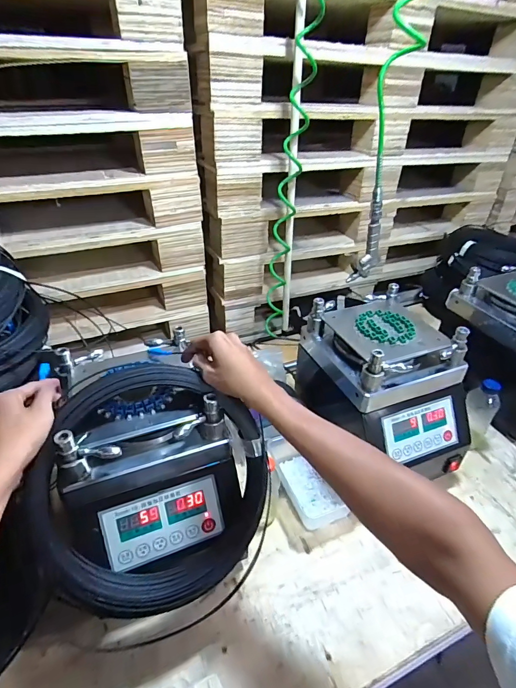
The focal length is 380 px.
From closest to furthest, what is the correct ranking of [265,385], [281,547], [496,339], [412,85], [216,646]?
[265,385], [216,646], [281,547], [496,339], [412,85]

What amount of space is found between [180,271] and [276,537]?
2.294ft

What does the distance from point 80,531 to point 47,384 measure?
0.612 feet

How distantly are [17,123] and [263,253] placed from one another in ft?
2.052

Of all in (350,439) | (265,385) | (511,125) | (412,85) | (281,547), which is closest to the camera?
(350,439)

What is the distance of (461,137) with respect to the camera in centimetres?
127.8

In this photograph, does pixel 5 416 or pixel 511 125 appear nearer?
pixel 5 416

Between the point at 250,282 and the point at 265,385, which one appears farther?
the point at 250,282

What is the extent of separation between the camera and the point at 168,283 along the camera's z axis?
1032mm

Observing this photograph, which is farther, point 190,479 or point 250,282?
point 250,282

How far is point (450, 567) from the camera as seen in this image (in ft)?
1.035

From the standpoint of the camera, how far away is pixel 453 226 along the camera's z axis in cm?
140.0

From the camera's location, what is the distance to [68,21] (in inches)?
41.33

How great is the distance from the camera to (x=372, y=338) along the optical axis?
654 millimetres

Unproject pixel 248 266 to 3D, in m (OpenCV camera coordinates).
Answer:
(-0.027, -0.225, 1.087)

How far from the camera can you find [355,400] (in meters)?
0.617

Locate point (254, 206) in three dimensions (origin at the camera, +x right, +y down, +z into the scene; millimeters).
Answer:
(-10, -367, 1007)

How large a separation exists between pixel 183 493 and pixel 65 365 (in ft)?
0.855

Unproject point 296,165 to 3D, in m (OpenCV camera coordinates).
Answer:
(0.095, -0.438, 0.922)

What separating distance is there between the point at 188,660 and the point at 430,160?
133.3 centimetres

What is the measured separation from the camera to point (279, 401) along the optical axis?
44.0 cm

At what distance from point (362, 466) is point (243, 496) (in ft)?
0.707

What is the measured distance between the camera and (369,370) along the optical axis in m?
0.591
